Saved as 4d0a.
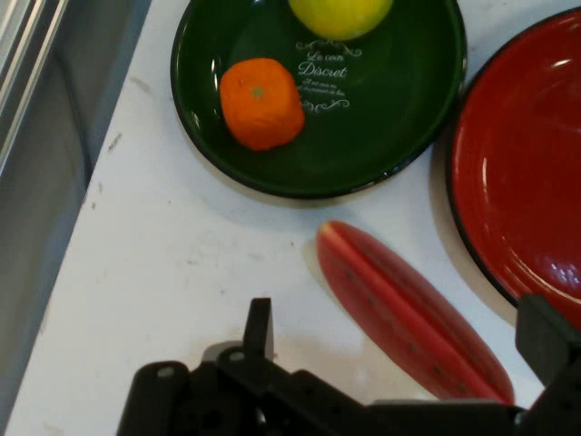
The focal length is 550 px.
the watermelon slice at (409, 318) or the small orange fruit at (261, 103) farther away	small orange fruit
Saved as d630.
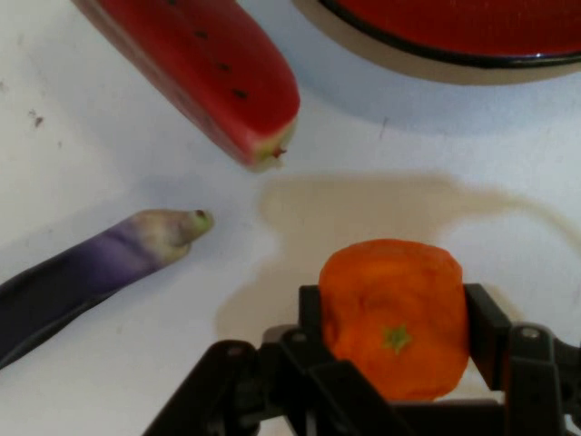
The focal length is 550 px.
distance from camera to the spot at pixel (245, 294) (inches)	11.3
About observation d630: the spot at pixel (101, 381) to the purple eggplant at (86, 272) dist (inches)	3.0
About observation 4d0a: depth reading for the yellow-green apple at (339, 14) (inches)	15.5
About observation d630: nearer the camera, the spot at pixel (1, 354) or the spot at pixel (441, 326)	spot at pixel (441, 326)
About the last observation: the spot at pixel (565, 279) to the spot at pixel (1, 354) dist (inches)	10.8
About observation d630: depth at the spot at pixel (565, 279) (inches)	9.9
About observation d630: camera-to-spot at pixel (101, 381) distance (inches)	12.1
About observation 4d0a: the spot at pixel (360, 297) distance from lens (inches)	13.8
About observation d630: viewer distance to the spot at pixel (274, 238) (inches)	11.0
